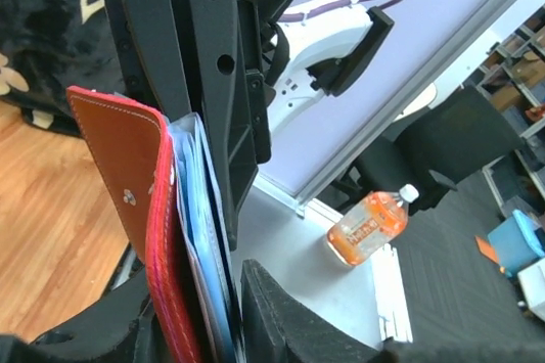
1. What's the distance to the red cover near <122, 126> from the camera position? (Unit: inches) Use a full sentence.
In this image, the depth of the red cover near <122, 126> is roughly 5.1 inches.
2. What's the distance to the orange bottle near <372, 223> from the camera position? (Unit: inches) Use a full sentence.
In this image, the depth of the orange bottle near <372, 223> is roughly 33.9 inches.
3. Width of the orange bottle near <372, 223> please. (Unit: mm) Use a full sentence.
The estimated width of the orange bottle near <372, 223> is 93 millimeters.
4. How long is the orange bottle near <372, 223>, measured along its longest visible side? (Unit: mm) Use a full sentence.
The estimated length of the orange bottle near <372, 223> is 200 millimeters.
